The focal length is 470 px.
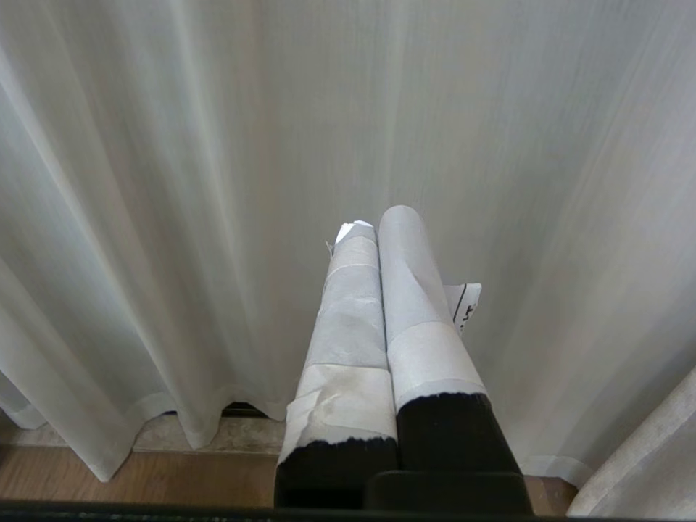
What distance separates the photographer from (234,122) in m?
0.48

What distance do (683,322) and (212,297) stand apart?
0.61m

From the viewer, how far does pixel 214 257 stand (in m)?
0.62

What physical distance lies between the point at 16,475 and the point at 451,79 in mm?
1021

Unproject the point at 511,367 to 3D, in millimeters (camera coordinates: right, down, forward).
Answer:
(247, 161, 709)

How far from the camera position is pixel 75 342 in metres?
0.71

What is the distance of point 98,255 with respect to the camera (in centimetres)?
53.7

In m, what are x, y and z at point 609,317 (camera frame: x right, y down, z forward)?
(0.325, 0.071, 0.583)

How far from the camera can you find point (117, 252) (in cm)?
55.2

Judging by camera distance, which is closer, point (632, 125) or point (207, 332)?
point (632, 125)

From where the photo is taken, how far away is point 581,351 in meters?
0.64

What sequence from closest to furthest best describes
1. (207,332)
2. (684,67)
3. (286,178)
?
(684,67), (286,178), (207,332)

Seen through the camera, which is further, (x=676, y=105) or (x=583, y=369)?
(x=583, y=369)

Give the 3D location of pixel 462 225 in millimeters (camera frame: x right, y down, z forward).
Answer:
(135, -42, 556)

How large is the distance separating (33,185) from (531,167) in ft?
1.80

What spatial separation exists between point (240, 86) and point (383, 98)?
0.14 metres

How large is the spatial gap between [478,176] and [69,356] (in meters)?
0.65

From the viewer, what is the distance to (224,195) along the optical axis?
534 millimetres

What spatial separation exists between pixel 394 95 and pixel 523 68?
0.12 m

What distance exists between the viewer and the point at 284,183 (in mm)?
538

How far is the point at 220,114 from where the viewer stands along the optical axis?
470 mm

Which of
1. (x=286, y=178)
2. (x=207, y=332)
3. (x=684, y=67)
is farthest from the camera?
(x=207, y=332)

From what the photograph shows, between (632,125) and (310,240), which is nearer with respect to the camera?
(632,125)
